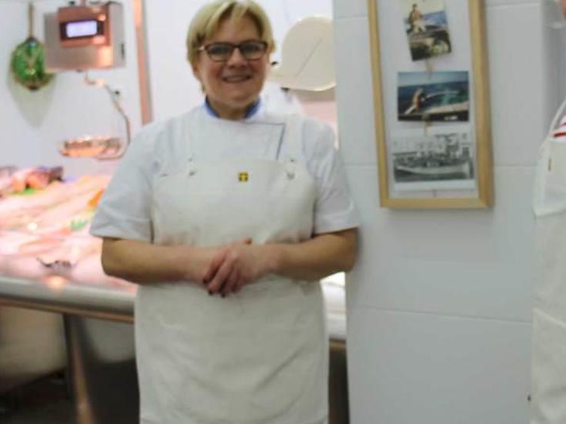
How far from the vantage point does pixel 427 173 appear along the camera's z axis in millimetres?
1906

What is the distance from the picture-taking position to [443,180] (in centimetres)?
189

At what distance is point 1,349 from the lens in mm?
3690

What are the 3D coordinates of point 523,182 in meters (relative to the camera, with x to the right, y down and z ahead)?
(0.52, -0.06, 1.82)

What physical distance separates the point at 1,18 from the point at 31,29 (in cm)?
18

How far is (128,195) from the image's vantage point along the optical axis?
1.93 m

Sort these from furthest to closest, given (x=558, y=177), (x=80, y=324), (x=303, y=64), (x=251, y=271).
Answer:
1. (x=80, y=324)
2. (x=303, y=64)
3. (x=251, y=271)
4. (x=558, y=177)

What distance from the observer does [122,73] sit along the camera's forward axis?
477 cm

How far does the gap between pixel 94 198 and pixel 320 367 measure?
6.59 feet

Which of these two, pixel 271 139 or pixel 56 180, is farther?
pixel 56 180

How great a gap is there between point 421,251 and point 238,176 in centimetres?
46

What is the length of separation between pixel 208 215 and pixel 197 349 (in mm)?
309

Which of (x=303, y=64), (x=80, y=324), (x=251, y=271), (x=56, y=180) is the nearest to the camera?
(x=251, y=271)

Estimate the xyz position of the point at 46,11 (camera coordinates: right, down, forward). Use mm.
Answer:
(-1357, -1156, 4948)

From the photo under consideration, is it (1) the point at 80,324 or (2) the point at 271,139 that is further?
(1) the point at 80,324

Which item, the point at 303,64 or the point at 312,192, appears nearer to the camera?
the point at 312,192

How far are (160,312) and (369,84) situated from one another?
2.34 ft

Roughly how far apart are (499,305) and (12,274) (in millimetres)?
2170

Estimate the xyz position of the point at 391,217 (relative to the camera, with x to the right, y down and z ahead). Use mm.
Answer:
(254, 14, 1988)

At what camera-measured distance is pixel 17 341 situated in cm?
374

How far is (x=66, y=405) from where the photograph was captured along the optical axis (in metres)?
4.20

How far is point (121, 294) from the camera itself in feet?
9.97

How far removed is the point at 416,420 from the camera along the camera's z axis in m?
2.04
